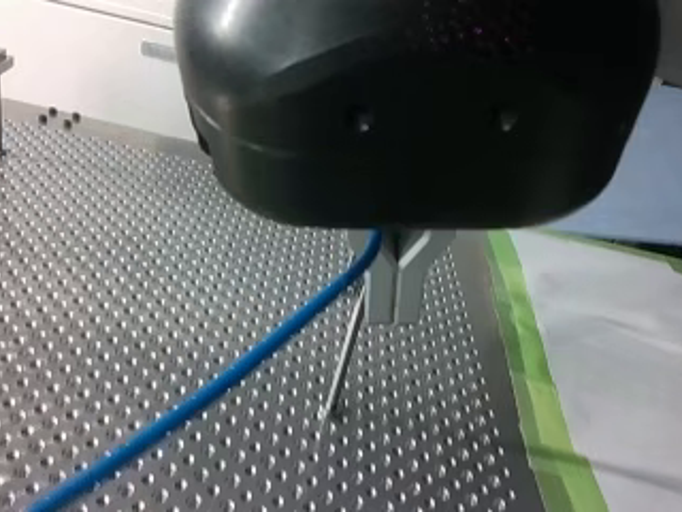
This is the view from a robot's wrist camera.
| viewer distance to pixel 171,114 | 131.3 cm |
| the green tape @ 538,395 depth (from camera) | 55.5 cm |
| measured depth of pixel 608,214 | 96.0 cm |
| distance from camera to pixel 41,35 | 124.3 cm |
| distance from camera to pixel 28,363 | 45.1 cm |
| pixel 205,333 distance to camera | 52.3 cm |
